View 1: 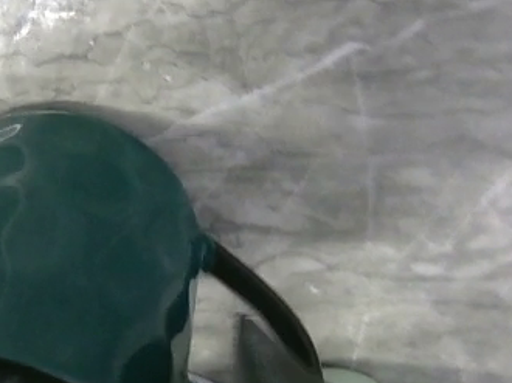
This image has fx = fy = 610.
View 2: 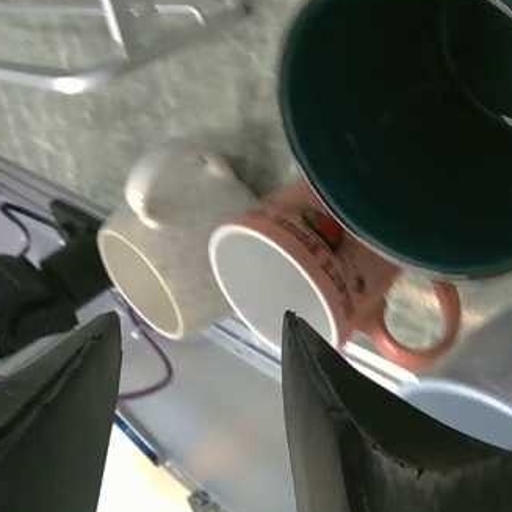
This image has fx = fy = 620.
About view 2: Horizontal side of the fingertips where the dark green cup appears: right
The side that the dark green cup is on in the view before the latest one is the left.
